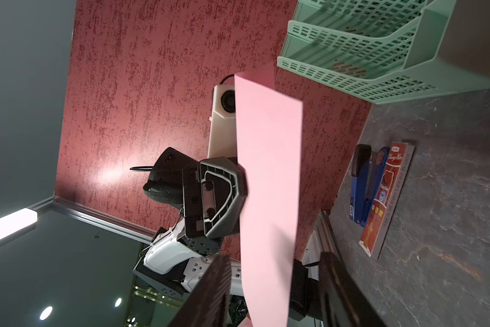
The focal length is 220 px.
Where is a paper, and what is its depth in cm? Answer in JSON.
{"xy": [263, 272], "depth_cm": 12.8}
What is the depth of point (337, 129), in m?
0.703
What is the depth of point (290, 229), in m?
0.092
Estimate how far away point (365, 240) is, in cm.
40.0
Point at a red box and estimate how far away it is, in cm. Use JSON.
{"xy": [401, 151], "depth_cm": 37.7}
